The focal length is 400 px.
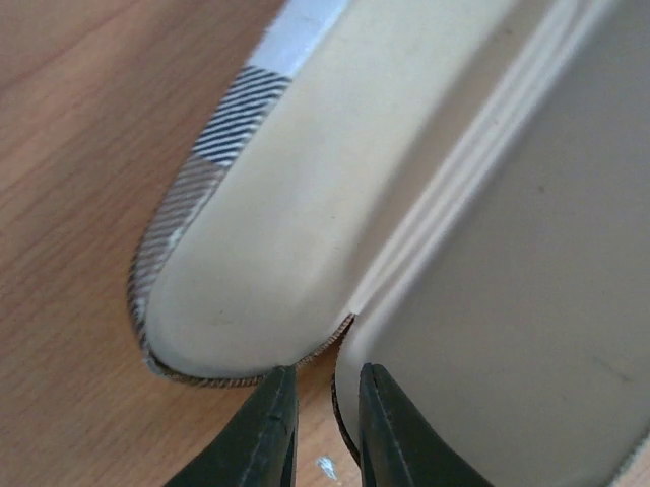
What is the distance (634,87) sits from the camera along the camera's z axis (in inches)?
4.30

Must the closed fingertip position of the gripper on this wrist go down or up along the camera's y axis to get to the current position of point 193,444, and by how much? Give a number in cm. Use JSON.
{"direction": "down", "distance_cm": 1.9}

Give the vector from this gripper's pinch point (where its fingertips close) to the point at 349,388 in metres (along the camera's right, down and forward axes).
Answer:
(0.006, 0.004, 0.011)

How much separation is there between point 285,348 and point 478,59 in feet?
0.301

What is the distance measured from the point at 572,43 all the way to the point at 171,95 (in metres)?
0.112

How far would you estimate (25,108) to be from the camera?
0.099 metres

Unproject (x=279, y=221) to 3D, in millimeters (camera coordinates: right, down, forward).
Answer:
(-10, -6, 96)

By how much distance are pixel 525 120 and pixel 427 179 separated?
0.112 ft

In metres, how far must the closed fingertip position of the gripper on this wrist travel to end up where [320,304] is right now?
0.021

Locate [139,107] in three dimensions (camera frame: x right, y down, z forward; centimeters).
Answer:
(-4.7, -3.6, 10.2)

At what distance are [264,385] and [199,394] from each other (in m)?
0.035

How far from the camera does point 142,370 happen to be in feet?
0.340

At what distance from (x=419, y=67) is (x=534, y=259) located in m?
0.059

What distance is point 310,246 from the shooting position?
0.331ft

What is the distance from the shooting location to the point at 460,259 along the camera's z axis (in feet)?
0.358

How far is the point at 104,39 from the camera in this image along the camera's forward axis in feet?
0.331

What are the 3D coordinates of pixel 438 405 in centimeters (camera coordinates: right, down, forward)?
(3.0, 4.1, 10.0)

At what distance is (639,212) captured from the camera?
10.4cm

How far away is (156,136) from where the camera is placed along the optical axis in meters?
0.103

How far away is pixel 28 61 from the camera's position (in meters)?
0.099

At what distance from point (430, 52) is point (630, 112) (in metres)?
0.059

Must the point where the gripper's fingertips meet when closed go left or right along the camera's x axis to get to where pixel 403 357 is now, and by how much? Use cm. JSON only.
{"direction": "right", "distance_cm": 2.1}
